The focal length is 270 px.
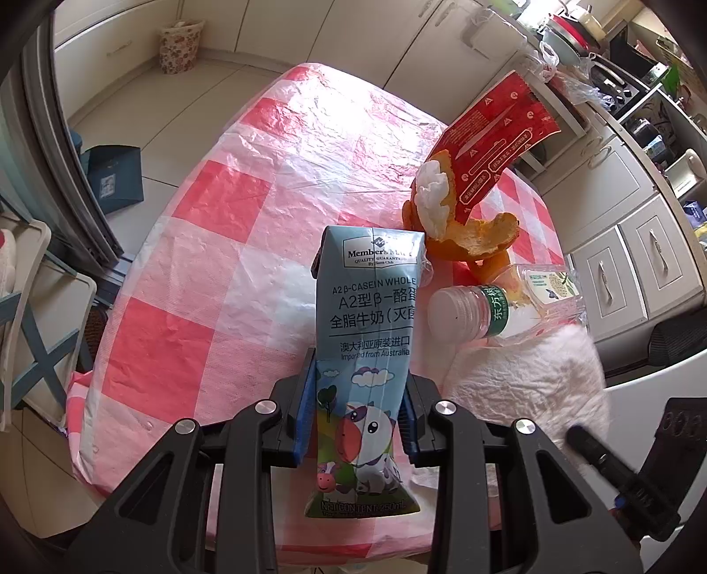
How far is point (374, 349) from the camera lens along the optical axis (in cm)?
9.5

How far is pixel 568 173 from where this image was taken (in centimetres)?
75.1

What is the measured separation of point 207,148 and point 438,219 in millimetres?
784

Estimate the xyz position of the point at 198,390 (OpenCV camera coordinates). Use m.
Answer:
(-0.076, 0.051, 0.112)

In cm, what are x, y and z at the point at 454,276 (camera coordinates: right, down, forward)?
(8.6, -0.9, 21.7)

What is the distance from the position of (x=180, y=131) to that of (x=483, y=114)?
0.882 meters

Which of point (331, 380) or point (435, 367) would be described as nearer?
point (331, 380)

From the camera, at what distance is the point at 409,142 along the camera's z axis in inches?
10.85

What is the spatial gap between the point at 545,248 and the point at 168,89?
1295 millimetres

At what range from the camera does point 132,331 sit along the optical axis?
10.5cm

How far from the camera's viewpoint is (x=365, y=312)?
9.8 cm

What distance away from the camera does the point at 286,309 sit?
0.149 m

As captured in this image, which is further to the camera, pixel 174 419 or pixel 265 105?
pixel 265 105

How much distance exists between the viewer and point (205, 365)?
11.9cm

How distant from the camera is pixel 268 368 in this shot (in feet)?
0.435

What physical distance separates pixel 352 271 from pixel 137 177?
779 mm

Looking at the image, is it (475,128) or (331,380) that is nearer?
(331,380)
